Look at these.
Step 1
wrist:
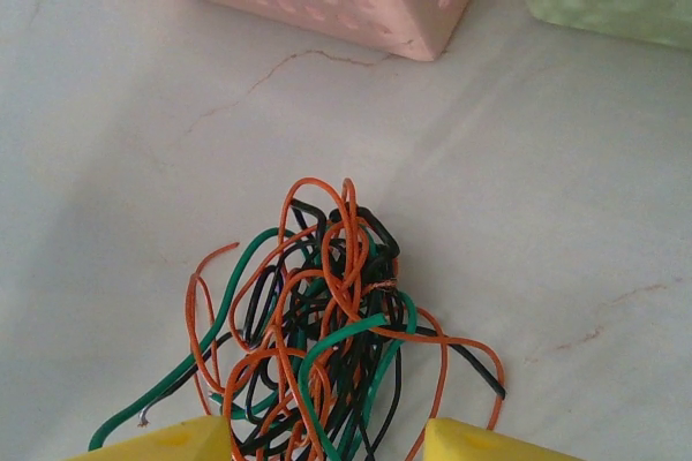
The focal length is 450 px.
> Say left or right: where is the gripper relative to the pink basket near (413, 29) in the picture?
Left.
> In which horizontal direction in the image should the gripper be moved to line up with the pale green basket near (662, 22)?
Right.
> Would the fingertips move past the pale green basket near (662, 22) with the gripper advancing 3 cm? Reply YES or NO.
NO.
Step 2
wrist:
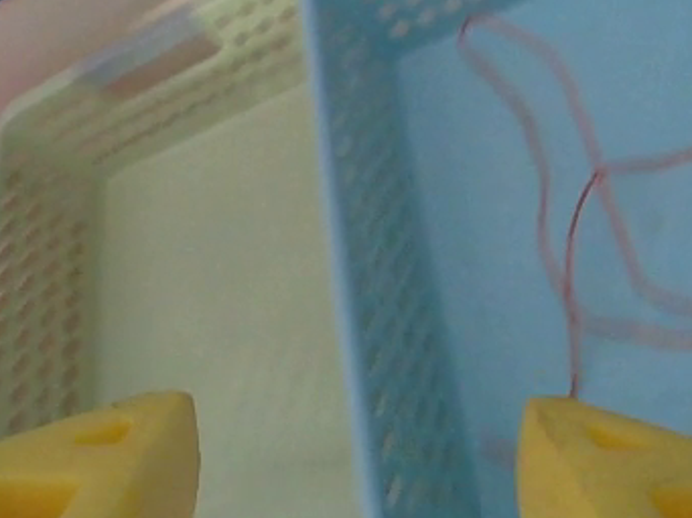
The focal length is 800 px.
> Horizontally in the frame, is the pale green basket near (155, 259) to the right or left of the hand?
Left.
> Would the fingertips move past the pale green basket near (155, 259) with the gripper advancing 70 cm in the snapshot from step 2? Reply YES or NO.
YES.
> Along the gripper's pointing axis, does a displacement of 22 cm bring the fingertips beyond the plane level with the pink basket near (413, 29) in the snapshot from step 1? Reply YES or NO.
YES.
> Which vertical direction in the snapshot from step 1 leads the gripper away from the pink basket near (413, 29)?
Down.
